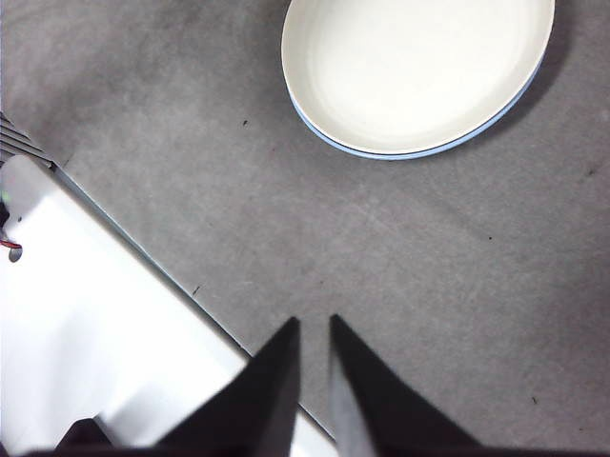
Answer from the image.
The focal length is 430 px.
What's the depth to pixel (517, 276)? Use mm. I'd estimate 291mm.
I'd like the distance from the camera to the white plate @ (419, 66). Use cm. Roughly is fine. Roughly 34cm from the viewpoint.
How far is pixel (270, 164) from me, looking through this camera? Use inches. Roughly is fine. It's about 15in away.
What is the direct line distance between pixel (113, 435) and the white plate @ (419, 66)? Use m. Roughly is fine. approx 0.40m
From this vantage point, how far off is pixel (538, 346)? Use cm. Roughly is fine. About 28cm.
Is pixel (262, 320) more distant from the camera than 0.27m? Yes.
